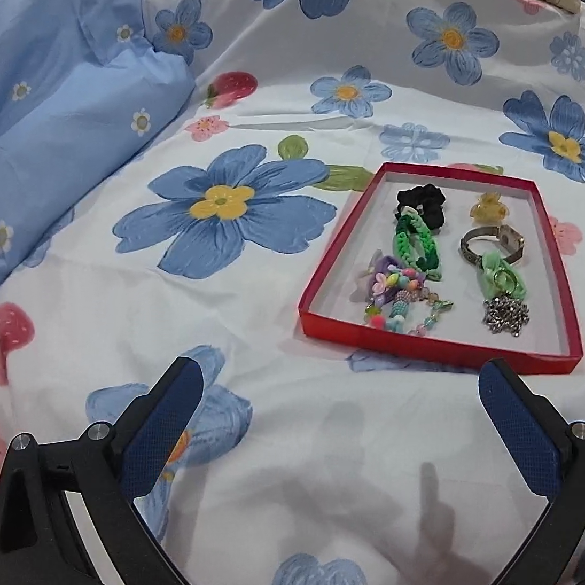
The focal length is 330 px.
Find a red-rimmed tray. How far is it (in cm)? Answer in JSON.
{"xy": [441, 346], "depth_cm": 20.7}
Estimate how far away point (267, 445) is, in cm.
14.0
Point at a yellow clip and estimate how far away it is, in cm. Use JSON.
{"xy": [487, 208], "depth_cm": 34.7}
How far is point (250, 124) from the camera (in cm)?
53.1
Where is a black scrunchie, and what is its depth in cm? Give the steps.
Location: (421, 204)
Endpoints: (398, 205), (441, 207)
Apparent size = √((441 − 398)² + (207 − 205)²) = 43 px
Actual size ≈ 5.0 cm
Depth = focal length × actual size ÷ apparent size = 330 × 5.0 ÷ 43 = 38.4 cm
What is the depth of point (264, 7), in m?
0.478
